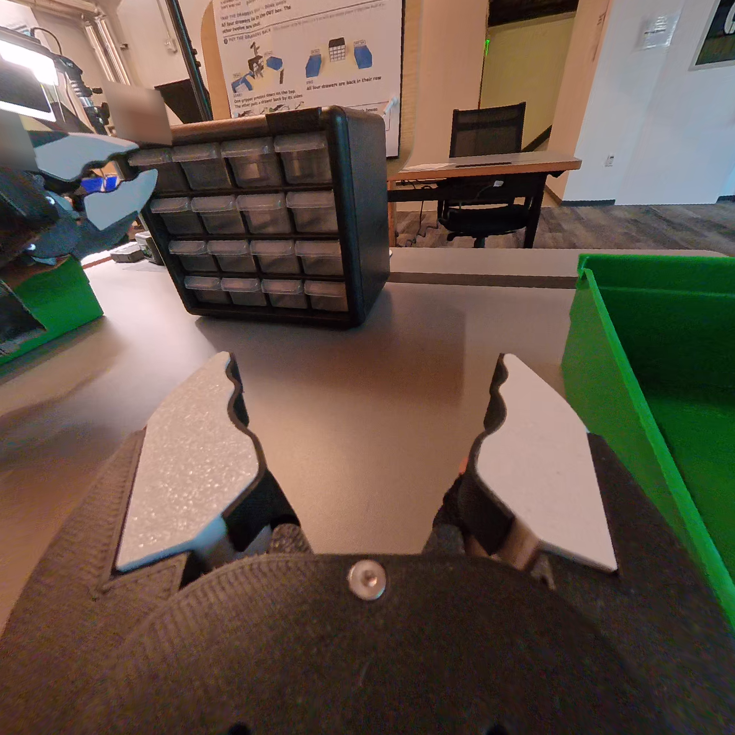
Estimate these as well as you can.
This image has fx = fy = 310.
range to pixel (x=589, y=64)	330.9 cm.
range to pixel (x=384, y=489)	20.9 cm.
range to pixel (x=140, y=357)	37.3 cm.
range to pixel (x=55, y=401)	31.6 cm.
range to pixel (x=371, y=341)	36.2 cm.
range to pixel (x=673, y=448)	21.7 cm.
